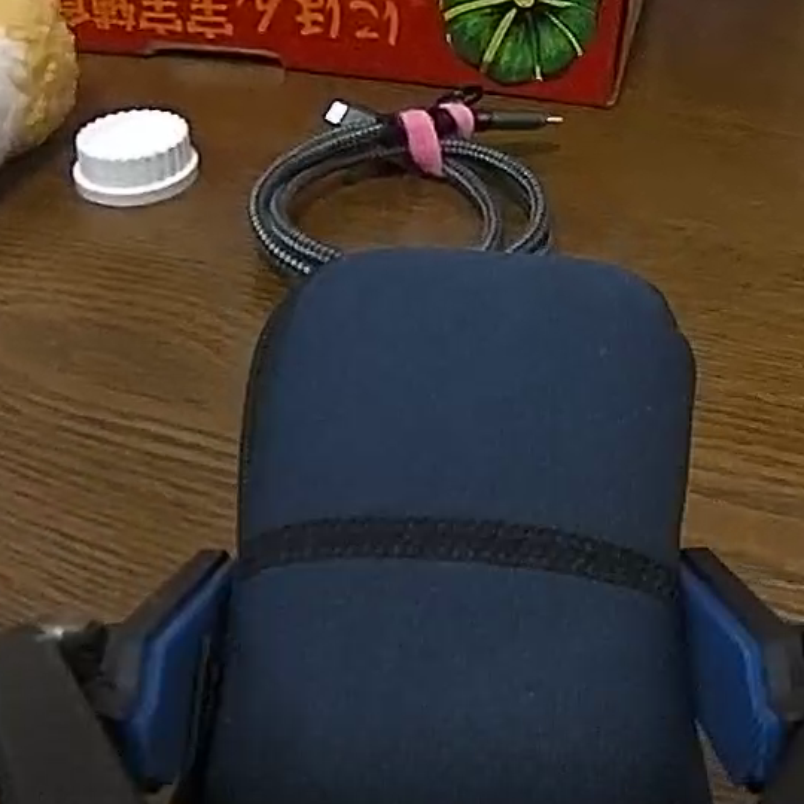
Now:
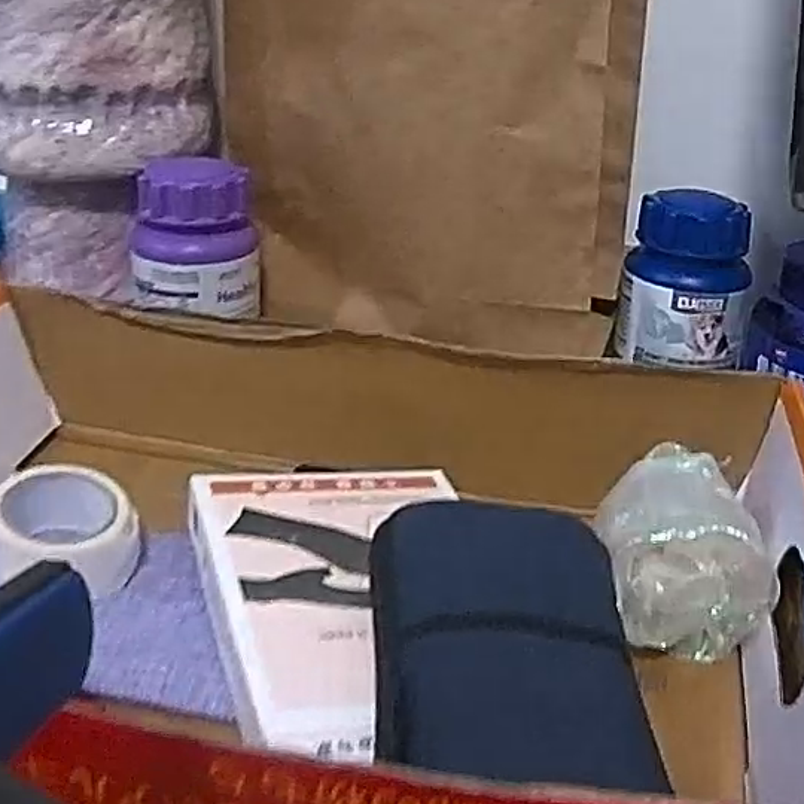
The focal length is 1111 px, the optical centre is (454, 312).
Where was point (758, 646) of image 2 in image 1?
out of view
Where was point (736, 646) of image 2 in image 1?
out of view
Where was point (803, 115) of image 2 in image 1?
out of view
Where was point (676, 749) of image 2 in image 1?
hidden
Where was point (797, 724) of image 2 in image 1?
out of view
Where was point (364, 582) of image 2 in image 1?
out of view
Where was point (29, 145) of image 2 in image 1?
out of view
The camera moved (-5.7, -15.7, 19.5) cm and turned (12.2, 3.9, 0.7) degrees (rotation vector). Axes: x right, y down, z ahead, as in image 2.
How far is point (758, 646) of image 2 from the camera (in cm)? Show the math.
Same point in image 1: out of view, so can't triangulate
Depth by eye ~ 33.7 cm
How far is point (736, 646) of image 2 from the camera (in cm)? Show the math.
Same point in image 1: out of view, so can't triangulate
Depth by eye ~ 35.5 cm
